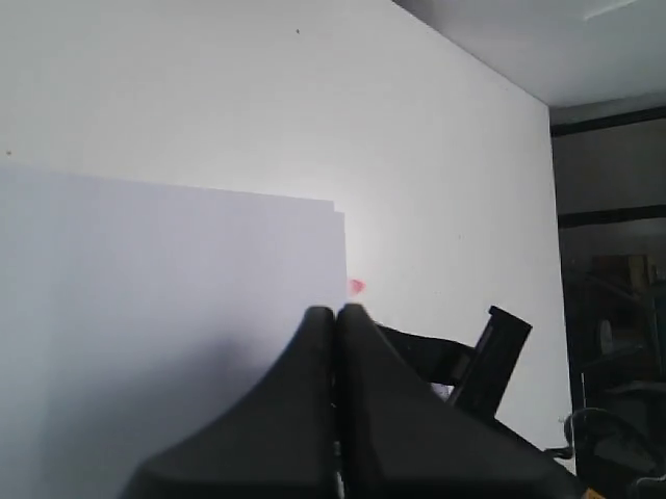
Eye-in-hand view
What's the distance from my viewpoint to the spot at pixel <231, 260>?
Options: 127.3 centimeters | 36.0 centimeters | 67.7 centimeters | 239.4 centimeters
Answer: 36.0 centimeters
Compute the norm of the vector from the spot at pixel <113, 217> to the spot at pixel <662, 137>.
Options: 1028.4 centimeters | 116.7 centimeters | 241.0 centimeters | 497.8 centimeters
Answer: 241.0 centimeters
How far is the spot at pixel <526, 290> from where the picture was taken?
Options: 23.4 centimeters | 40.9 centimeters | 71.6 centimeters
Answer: 71.6 centimeters
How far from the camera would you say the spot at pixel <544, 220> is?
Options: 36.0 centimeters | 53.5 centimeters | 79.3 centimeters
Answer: 79.3 centimeters
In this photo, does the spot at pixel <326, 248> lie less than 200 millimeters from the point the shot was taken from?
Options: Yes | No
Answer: No
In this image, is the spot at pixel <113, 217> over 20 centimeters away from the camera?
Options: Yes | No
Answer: Yes
